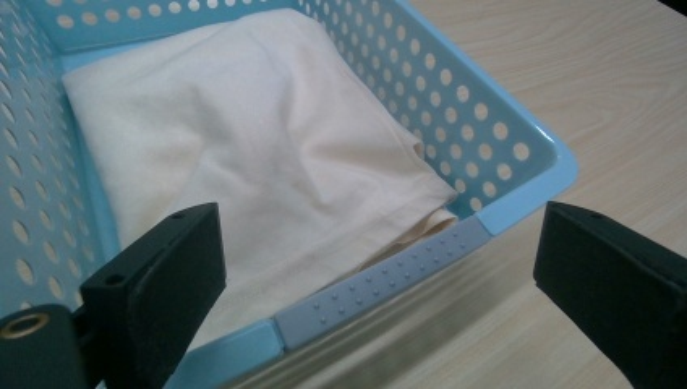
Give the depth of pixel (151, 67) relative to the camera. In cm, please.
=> around 22.2 centimeters
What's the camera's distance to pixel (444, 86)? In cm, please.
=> around 20.1 centimeters
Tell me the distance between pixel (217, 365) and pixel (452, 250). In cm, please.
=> around 7.9 centimeters
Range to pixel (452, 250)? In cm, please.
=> around 11.9 centimeters
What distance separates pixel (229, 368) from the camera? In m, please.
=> around 0.091 meters
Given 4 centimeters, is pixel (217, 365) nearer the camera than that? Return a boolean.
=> false
